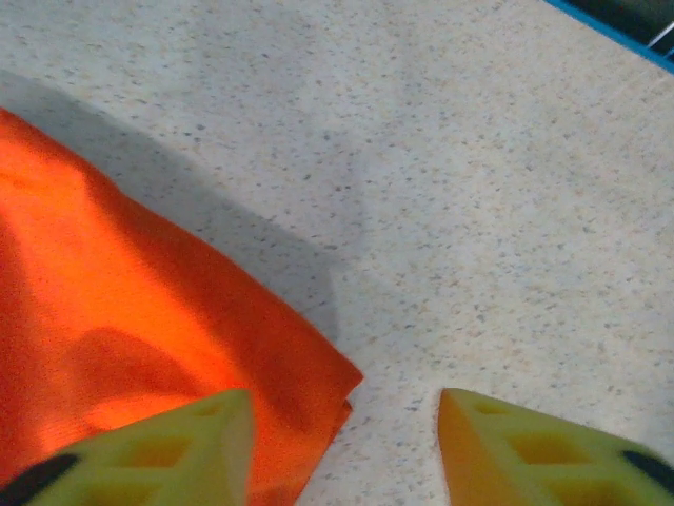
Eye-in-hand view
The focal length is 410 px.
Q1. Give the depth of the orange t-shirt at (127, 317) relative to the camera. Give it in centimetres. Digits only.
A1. 16.7

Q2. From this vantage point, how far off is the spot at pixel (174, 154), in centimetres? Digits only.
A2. 24.3

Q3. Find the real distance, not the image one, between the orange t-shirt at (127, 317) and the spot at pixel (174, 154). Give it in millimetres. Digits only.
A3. 115

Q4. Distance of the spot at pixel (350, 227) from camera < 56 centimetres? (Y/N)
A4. Y

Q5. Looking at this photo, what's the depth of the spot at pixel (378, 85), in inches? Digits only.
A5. 11.2

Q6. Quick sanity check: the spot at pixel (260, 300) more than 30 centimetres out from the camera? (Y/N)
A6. N

